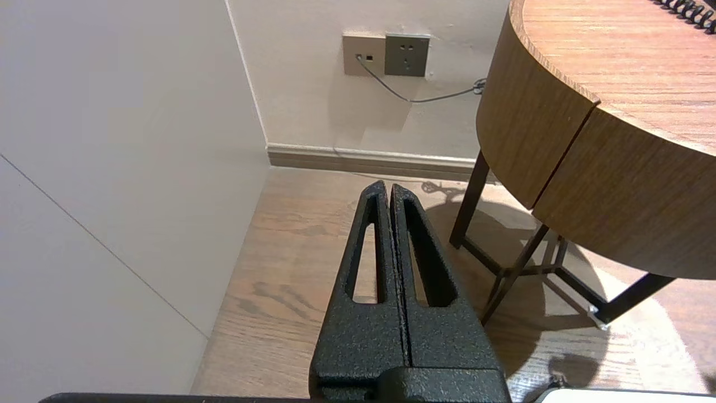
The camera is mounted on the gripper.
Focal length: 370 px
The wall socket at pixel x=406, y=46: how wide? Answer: 91 millimetres
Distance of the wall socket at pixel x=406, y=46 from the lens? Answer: 779 millimetres
